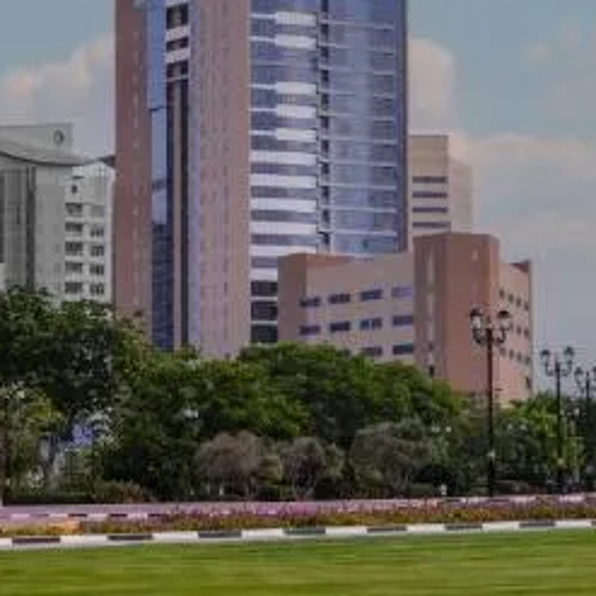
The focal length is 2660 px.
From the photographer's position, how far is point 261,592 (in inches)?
1417

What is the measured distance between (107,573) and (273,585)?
213 inches

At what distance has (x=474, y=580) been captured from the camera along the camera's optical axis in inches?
1526

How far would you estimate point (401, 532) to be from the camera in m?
65.3

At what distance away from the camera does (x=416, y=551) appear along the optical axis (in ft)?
170

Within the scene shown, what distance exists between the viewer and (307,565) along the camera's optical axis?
4516 centimetres

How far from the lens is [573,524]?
222ft

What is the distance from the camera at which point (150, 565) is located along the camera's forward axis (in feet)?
151

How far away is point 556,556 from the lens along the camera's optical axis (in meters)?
47.3

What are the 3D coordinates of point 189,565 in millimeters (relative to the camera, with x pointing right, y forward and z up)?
(-1837, 45490, -4542)

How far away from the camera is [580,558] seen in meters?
45.9

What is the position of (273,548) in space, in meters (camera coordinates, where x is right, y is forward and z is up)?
(-0.49, 55.09, -5.16)

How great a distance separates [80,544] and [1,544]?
5.97 feet

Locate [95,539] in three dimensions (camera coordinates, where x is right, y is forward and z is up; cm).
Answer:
(-474, 6282, -564)

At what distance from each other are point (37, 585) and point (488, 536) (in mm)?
22993

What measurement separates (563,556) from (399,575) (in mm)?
7109
